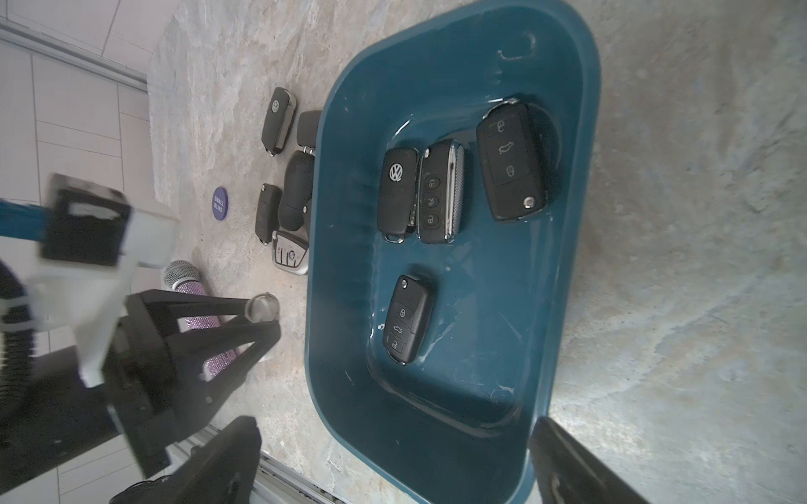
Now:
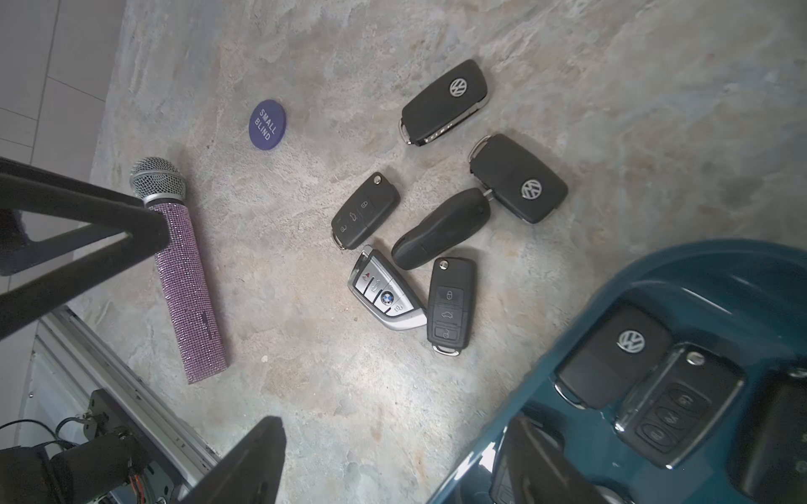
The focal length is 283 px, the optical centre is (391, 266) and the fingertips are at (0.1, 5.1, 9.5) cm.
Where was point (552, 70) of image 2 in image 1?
[317, 59]
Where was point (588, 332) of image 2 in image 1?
[379, 185]
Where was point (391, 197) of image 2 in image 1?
[272, 192]
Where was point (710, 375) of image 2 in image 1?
[437, 155]
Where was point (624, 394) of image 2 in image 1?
[411, 209]
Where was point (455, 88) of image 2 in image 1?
[274, 107]
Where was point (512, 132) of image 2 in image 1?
[315, 107]
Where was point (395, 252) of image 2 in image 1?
[282, 221]
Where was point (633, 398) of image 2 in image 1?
[415, 207]
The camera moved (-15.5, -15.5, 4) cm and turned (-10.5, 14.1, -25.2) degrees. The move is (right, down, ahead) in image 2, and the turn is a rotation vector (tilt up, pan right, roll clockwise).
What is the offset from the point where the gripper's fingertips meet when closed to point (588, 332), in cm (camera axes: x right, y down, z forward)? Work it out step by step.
Match in image 1: (379, 185)
Lens distortion: small
Without the rotation = (379, 185) rotated by (10.5, -14.1, 25.2) degrees = (358, 110)
Shift in x = 358 - 588 = -230 px
Pixels from centre = 358 - 391 = -33 px
Depth = (focal length × move right - pixels from centre × move ahead) / shift = (283 × (-15.5) - (-33) × 4) / (-230) = (-4386.5 - (-132)) / (-230) = -4254.5 / (-230) = 18.5 cm
Right of the camera ≈ 12.9 cm
Down from the camera ≈ 4.1 cm
Offset = (right, down, depth) - fingertips = (12.9, 4.1, 18.5) - (0.1, 5.1, 9.5) = (12.8, -1.0, 9.0) cm
Between the fingers? no
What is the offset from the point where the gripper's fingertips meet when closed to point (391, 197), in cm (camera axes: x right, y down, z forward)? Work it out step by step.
Match in image 1: (272, 192)
Lens distortion: small
Without the rotation = (272, 192) rotated by (10.5, -14.1, 25.2) degrees = (234, 46)
Shift in x = 234 - 391 = -157 px
Pixels from centre = 234 - 391 = -157 px
Depth = (focal length × move right - pixels from centre × move ahead) / shift = (283 × (-15.5) - (-157) × 4) / (-157) = (-4386.5 - (-628)) / (-157) = -3758.5 / (-157) = 23.9 cm
Right of the camera ≈ 0.0 cm
Down from the camera ≈ -5.4 cm
Offset = (right, down, depth) - fingertips = (0.0, -5.4, 23.9) - (0.1, 5.1, 9.5) = (-0.1, -10.5, 14.4) cm
Between the fingers? no
